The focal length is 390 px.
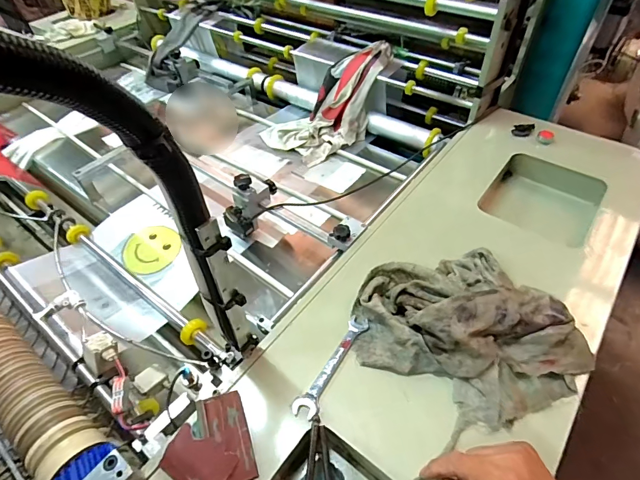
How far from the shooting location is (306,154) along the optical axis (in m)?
0.893

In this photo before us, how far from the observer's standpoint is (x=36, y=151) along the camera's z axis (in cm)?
94.3

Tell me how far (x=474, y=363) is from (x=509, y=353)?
59 mm

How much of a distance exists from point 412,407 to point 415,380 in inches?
1.16

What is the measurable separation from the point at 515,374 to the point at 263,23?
1049mm

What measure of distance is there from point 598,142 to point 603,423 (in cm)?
105.5

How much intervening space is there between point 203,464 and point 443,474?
235mm

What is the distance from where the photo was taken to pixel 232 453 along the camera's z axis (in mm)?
402

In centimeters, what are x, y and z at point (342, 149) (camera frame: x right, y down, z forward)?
(5.2, -21.1, 90.6)

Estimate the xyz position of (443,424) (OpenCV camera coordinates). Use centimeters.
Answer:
(13.3, 20.0, 41.9)

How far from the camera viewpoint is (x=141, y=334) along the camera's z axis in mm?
637

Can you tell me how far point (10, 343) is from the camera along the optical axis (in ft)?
1.785

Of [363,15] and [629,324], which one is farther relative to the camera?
[629,324]

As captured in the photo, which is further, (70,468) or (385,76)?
(385,76)

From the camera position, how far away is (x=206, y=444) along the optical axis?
1.333 feet

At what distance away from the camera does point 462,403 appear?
0.428 m

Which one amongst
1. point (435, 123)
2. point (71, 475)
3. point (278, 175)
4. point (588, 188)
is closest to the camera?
point (71, 475)

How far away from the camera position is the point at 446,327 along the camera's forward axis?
430 millimetres

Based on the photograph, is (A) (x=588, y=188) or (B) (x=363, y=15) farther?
(B) (x=363, y=15)

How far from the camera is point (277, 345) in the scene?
0.489 meters

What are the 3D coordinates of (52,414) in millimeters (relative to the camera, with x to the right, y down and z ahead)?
(-327, 214, 474)

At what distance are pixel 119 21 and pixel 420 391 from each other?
4.465 feet

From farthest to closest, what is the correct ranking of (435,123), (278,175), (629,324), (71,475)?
(629,324) > (435,123) > (278,175) > (71,475)
